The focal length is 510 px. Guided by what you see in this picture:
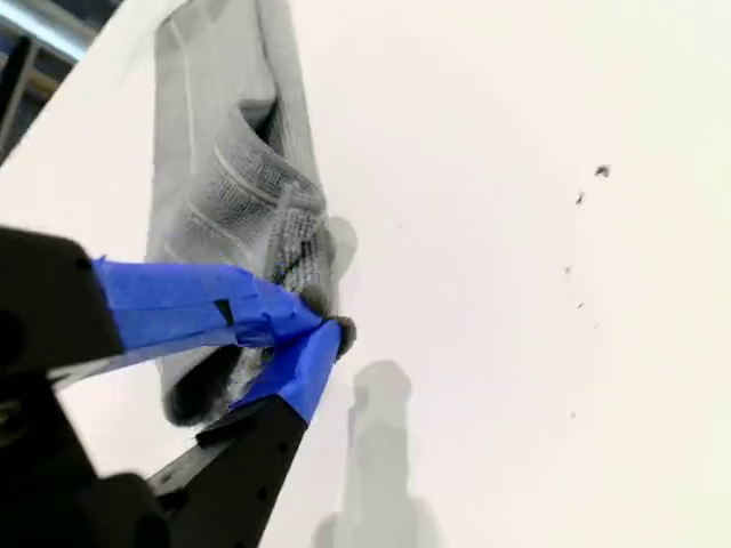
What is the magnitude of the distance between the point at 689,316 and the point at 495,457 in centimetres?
5.2

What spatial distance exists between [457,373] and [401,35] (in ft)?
0.434

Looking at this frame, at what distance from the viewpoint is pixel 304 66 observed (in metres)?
0.239

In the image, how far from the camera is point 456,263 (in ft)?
0.482

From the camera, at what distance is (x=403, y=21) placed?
0.652 ft

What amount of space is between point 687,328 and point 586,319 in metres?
0.020

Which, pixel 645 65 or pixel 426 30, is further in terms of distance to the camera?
pixel 426 30

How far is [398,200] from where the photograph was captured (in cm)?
17.1

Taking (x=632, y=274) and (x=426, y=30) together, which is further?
(x=426, y=30)

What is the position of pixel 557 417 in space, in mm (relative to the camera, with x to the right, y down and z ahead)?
(42, 32, 115)

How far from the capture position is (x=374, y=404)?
151mm

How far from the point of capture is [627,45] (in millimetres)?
132

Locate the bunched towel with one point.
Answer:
[235,171]

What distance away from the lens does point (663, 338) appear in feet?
0.349

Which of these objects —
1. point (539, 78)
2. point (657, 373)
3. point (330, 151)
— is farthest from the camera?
point (330, 151)

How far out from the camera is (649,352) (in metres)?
0.107

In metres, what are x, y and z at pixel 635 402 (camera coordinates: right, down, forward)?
(0.054, 0.026, 0.106)

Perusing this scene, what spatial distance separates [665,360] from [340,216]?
0.117m
